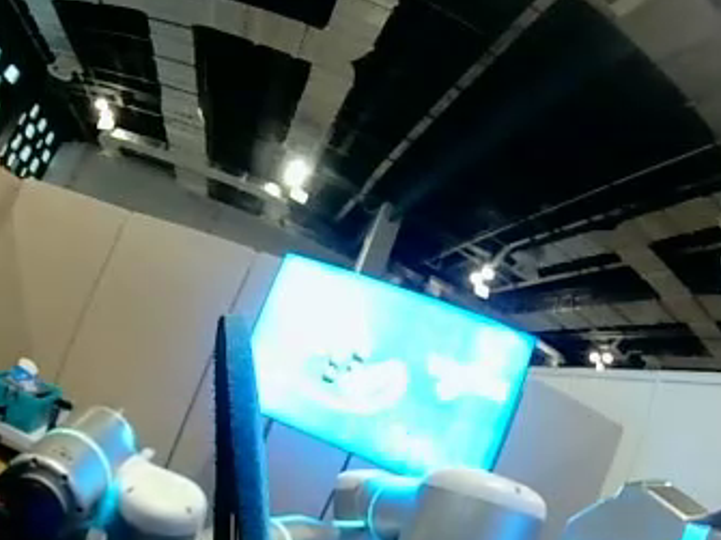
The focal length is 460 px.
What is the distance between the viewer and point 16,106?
497.6 cm

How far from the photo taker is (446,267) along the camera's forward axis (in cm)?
771.0

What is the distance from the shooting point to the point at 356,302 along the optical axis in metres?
1.727

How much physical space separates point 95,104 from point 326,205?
163.10 inches

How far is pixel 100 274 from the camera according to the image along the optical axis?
2.182m

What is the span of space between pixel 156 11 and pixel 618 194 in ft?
19.216

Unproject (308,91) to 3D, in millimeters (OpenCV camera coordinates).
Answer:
(-539, -2266, 5406)

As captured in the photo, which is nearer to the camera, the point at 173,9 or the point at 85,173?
the point at 173,9

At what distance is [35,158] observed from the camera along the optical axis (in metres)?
5.919

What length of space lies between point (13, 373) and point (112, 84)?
19.539 ft

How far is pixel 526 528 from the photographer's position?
0.302 meters

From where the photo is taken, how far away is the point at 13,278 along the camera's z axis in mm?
2084

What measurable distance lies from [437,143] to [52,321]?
4788 millimetres

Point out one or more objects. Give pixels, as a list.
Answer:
- insole [242,476]

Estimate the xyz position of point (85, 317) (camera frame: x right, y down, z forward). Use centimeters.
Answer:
(-145.9, 20.1, 210.7)

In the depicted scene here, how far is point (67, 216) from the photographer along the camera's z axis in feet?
7.360

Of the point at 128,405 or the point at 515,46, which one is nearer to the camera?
the point at 128,405

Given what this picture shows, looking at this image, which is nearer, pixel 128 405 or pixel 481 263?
pixel 128 405
